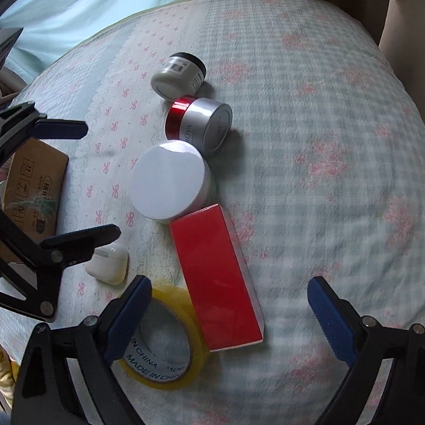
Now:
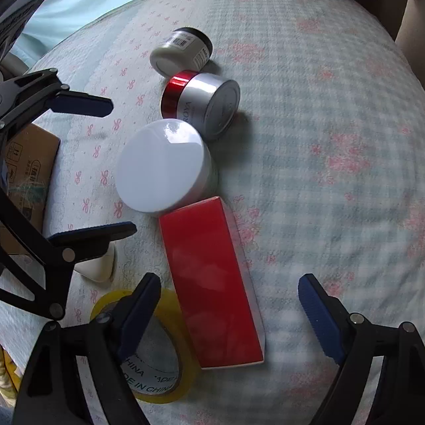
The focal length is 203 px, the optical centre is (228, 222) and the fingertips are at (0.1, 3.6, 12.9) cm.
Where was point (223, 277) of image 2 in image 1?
[225, 273]
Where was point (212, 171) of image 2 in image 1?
[212, 183]
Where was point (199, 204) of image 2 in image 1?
[201, 211]
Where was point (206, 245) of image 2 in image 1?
[210, 244]
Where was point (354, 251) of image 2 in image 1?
[338, 244]
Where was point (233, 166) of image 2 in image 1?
[229, 178]
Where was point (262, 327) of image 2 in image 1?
[261, 315]
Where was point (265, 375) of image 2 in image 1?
[267, 359]
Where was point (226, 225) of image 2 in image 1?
[226, 228]
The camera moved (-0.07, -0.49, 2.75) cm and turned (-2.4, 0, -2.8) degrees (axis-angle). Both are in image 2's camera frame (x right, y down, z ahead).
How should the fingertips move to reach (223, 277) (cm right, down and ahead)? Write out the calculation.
In image 1: (225, 273)
Lens distortion: too large to triangulate
Depth by eye ~ 11.0 cm
Right of the camera = (x - centre x) * depth / focal length = (223 - 228) * 11.0 / 203 = -0.3 cm
Down from the camera = (y - centre y) * depth / focal length = (277 - 222) * 11.0 / 203 = 3.0 cm
Offset = (right, down, depth) - fingertips = (-0.3, 3.0, 11.0) - (0.1, 3.6, 12.9) = (-0.4, -0.6, -1.9) cm
If I closed now, would that point be between the fingertips? maybe
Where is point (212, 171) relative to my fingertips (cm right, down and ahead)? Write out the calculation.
In image 1: (212, 183)
Lens distortion: small
With the camera's turn undone = (212, 183) rotated by (2.4, 0, 2.8) degrees = (214, 173)
Disparity in x = 214 - 212 = 2 px, too small to triangulate
Depth by eye ~ 13.8 cm
Right of the camera = (x - centre x) * depth / focal length = (212 - 228) * 13.8 / 203 = -1.1 cm
Down from the camera = (y - centre y) * depth / focal length = (171 - 222) * 13.8 / 203 = -3.5 cm
Offset = (right, down, depth) - fingertips = (-1.1, -3.5, 13.8) - (0.1, 3.6, 12.9) = (-1.2, -7.1, 0.9) cm
If I closed now, would that point be between the fingertips? no
